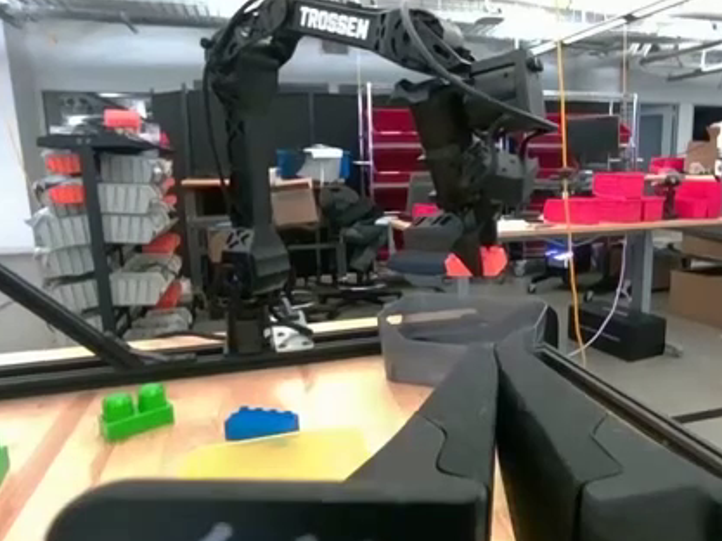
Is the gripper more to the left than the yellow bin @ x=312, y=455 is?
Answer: no
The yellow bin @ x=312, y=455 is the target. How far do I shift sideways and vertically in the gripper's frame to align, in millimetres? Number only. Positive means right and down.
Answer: -102, 219
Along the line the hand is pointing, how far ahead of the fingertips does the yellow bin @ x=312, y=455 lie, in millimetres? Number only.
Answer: 243
